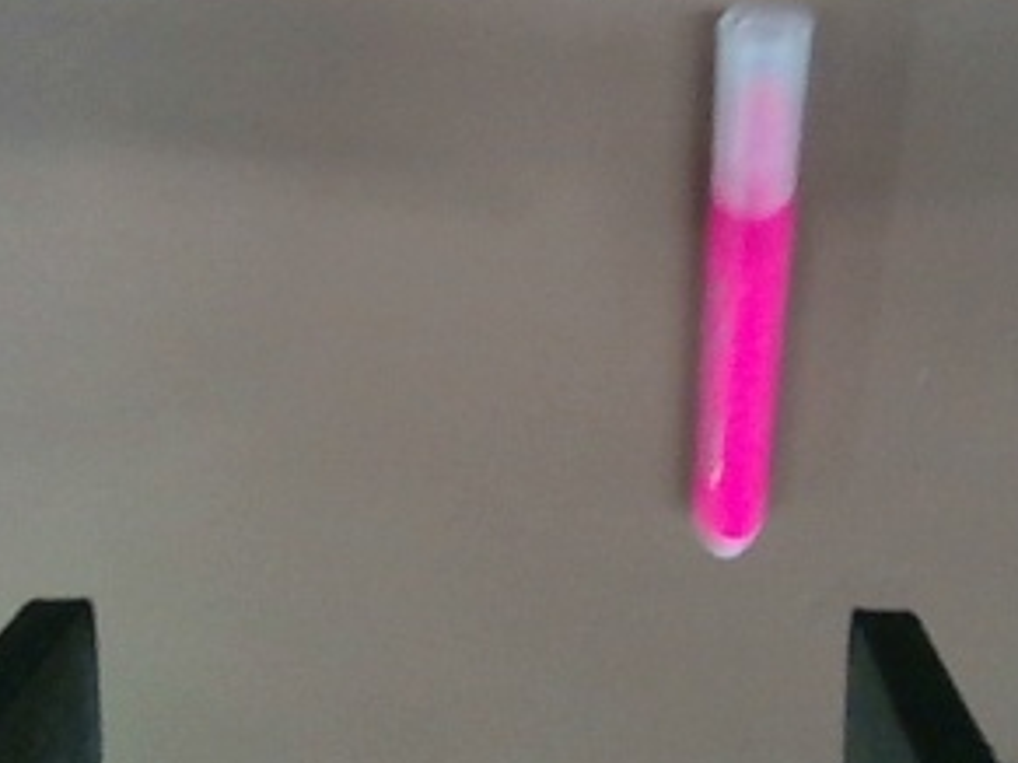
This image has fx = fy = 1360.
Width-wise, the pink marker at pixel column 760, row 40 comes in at 1.7 cm.
